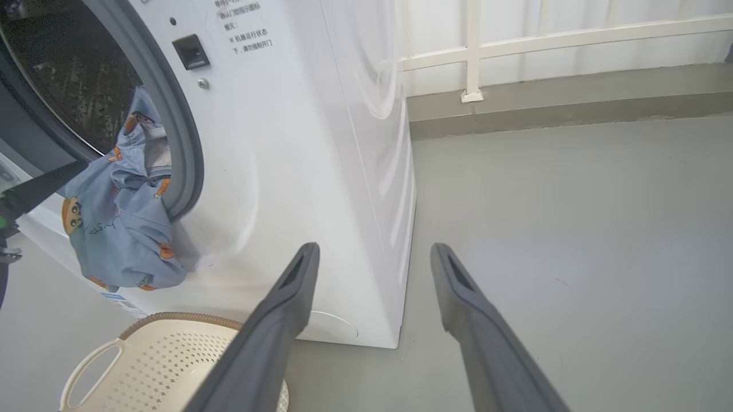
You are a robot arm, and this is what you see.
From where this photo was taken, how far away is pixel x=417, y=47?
About 82.6 centimeters.

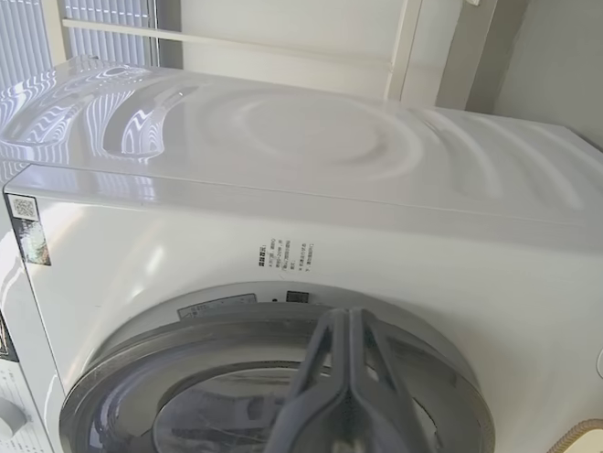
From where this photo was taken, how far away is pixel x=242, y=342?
About 35.1 centimeters.

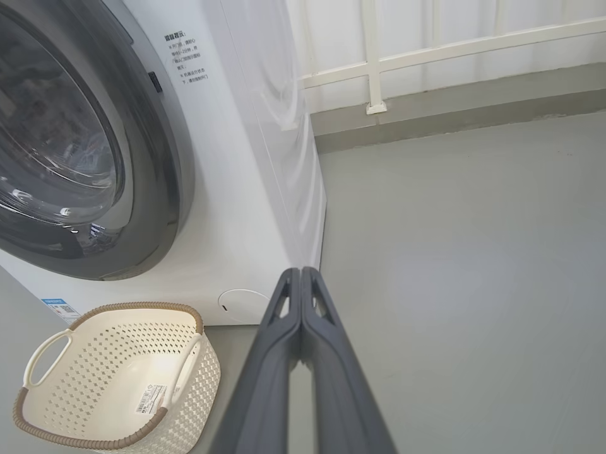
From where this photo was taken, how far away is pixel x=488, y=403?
About 38.7 centimeters.

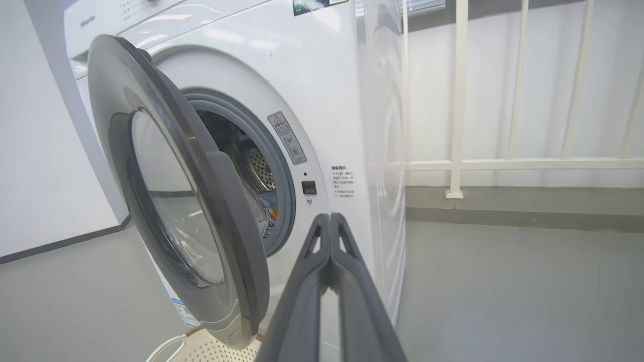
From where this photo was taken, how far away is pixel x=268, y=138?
About 35.4 centimeters.

